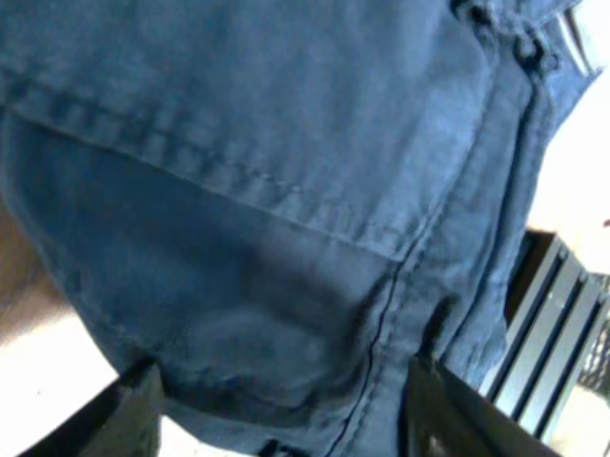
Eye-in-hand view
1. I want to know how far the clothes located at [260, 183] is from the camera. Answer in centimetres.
~8.4 centimetres
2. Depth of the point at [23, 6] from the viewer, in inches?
~2.7 inches
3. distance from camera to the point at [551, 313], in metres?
~0.193 metres
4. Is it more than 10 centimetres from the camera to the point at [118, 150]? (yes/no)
No
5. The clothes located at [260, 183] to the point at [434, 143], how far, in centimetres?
~4.1 centimetres
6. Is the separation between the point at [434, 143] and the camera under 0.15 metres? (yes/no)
Yes
